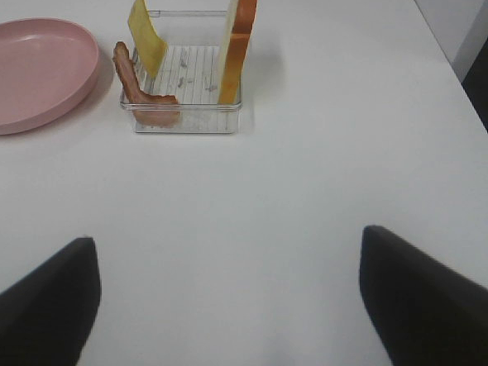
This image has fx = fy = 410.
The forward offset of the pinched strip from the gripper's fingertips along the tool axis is 35 centimetres.
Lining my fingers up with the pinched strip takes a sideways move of 6 centimetres left.
